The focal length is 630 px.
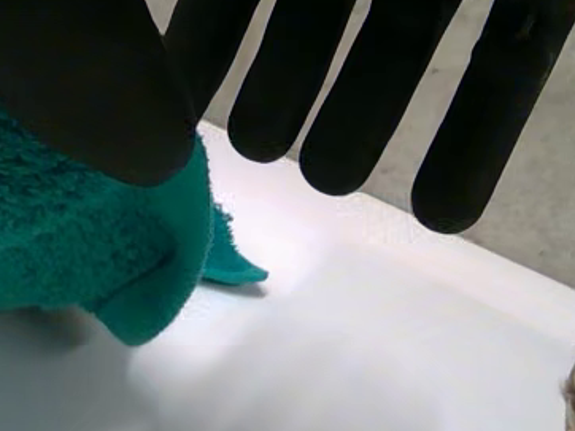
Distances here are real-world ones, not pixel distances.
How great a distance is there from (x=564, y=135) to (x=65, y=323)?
1.613 ft

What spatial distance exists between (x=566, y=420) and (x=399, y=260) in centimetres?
17.7

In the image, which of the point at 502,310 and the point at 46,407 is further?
the point at 502,310

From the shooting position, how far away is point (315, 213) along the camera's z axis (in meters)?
0.51

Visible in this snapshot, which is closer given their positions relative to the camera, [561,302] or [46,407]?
[46,407]

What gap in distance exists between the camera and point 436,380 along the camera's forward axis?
0.31 meters

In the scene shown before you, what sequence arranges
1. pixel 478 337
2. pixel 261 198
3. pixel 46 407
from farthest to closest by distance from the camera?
pixel 261 198, pixel 478 337, pixel 46 407

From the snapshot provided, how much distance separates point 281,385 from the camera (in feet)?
0.84

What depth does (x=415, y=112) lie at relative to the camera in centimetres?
61.8

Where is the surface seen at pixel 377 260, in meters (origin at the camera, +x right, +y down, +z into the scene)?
(0.064, 0.032, 0.454)

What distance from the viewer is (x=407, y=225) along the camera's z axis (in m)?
0.59

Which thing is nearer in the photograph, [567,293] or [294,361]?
[294,361]

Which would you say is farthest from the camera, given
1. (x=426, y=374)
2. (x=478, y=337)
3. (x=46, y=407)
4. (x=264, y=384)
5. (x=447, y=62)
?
(x=447, y=62)

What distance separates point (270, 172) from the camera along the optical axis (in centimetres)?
58.0

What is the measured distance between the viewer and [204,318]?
0.930 feet

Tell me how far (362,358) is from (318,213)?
218 millimetres

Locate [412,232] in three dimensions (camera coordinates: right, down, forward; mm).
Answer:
(112, 16, 571)

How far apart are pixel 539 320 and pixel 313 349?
241 millimetres

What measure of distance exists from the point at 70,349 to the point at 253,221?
0.714ft

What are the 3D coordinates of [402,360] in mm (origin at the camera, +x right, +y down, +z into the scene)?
(58, 73, 319)

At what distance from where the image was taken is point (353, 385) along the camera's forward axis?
279 millimetres

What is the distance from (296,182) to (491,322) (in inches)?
9.08

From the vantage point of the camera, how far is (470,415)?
29.2cm
